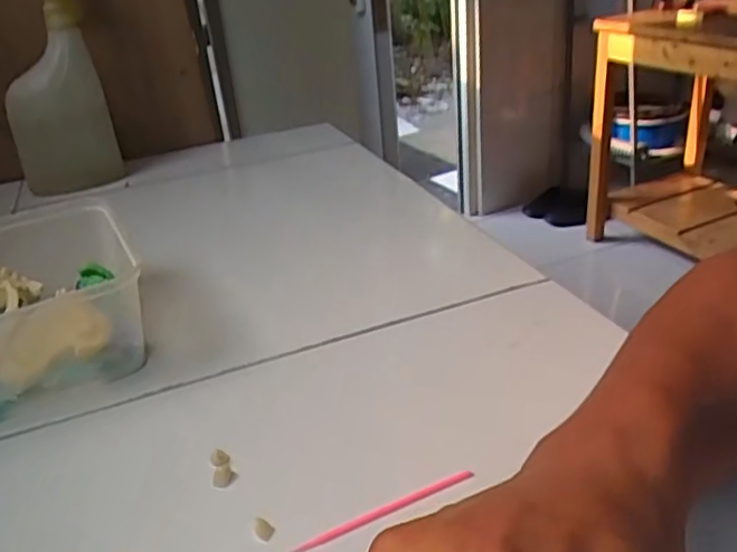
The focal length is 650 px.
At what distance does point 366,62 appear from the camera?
0.96 m

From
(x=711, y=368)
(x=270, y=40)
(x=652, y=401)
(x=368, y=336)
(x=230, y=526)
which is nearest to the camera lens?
(x=652, y=401)

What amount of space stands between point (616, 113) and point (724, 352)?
186.7cm

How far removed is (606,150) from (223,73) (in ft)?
4.08

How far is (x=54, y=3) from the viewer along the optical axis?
629 mm

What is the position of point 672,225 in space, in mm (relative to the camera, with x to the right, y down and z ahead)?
(850, -144, 1849)

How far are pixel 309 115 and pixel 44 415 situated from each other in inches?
40.26

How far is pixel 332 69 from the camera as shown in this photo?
1127mm

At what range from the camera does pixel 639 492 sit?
20.2 centimetres

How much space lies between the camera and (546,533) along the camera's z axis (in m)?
0.17

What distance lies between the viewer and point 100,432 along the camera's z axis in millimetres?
374

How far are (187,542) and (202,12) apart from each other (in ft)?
4.13

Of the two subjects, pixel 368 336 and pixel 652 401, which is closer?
pixel 652 401

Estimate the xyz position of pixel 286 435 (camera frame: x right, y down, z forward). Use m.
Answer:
(-0.048, 0.093, 0.385)

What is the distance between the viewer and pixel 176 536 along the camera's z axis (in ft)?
1.06

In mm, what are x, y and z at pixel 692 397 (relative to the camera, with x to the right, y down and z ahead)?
(124, 46, 257)

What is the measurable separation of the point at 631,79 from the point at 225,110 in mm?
1175

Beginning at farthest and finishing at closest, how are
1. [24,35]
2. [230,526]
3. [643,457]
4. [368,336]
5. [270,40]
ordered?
[270,40] → [24,35] → [368,336] → [230,526] → [643,457]

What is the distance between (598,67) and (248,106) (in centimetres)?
107.4

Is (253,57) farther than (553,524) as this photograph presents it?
Yes

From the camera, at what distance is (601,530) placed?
177 mm

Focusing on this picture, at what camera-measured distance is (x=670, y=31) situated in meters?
1.56

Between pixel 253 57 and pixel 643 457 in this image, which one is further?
pixel 253 57
